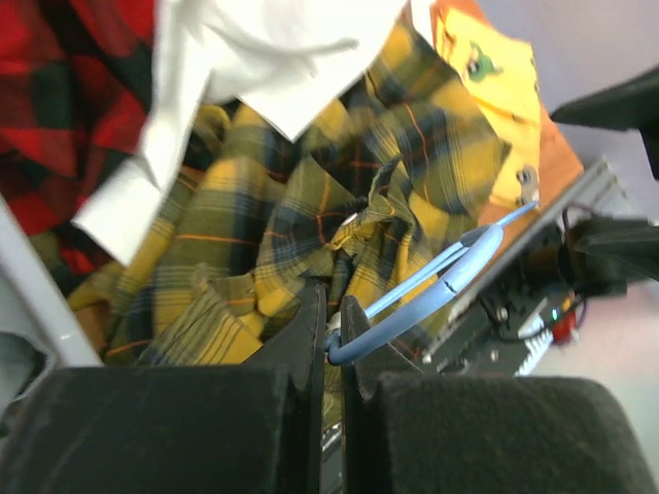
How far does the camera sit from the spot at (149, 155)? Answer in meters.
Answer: ~0.300 m
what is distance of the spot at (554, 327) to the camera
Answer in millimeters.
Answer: ~536 mm
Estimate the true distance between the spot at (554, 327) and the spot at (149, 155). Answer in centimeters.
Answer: ~52.3 cm
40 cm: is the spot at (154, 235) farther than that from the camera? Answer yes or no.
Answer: No
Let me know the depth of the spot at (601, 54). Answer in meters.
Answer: ~0.610 m
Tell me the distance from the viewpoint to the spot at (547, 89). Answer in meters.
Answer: ~0.691 m
